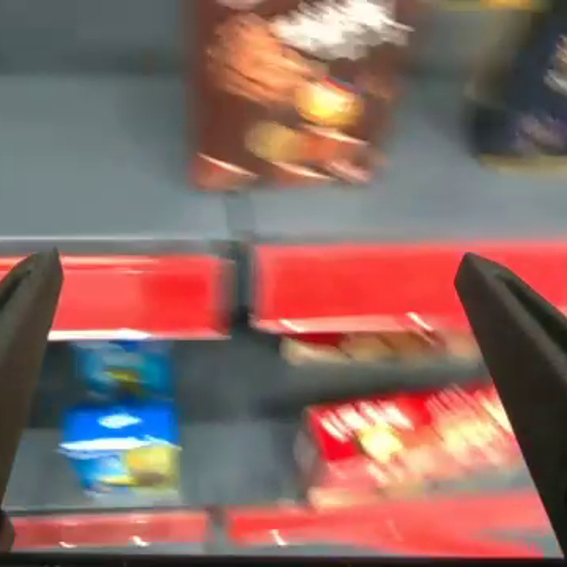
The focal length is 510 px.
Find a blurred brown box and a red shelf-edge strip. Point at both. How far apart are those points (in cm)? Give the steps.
Blurred brown box: pixel (300, 87), depth ≈ 22.8 cm
Red shelf-edge strip: pixel (117, 301), depth ≈ 24.7 cm
Difference across the image ≈ 12.9 cm
Depth difference = 24.7 − 22.8 = 1.9 cm
Distance = √(difference across the image² + depth difference²) = √(12.9² + 1.9²) = 13.0 cm
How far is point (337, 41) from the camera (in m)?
0.215
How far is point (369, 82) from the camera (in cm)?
23.0
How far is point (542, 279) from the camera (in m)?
0.261
